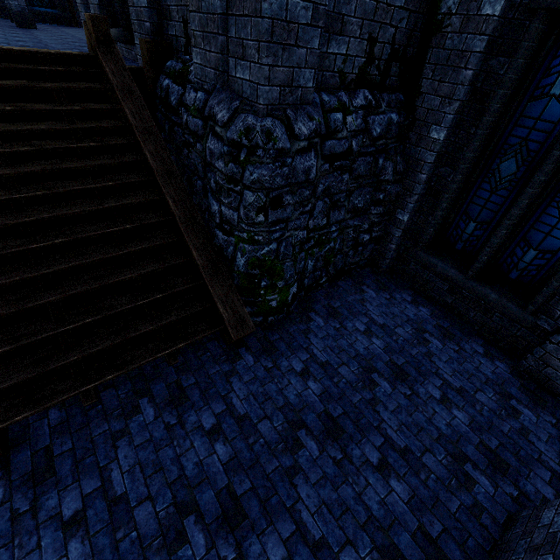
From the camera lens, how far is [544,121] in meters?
4.00

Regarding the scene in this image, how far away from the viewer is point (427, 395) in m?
4.21

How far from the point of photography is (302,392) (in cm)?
404

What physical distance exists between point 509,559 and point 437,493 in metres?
0.74

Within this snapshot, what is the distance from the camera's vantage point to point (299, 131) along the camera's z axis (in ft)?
11.8

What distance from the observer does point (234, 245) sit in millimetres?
4203

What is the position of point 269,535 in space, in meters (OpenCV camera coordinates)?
(-0.10, 2.59, 2.84)

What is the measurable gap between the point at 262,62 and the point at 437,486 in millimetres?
5221

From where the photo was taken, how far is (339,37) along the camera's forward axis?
3658 millimetres

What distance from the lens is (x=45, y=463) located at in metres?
3.10

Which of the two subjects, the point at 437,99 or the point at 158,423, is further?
the point at 437,99

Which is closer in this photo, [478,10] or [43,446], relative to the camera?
[43,446]

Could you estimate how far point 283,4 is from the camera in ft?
9.20

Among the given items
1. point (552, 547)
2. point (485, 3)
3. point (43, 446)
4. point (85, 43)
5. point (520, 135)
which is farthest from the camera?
point (85, 43)

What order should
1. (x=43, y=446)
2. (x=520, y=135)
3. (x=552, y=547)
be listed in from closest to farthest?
(x=552, y=547)
(x=43, y=446)
(x=520, y=135)

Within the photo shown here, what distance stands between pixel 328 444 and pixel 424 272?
4.01 meters

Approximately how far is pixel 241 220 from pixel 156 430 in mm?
2924

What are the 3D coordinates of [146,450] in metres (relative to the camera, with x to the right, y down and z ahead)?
(-1.57, 2.00, 3.29)

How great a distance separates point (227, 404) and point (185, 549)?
56.4 inches

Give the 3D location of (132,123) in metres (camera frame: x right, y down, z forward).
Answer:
(-2.45, -2.60, 4.66)

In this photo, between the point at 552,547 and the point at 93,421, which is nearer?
the point at 552,547

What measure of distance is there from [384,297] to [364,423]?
2744 mm

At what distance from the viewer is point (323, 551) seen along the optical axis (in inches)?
110
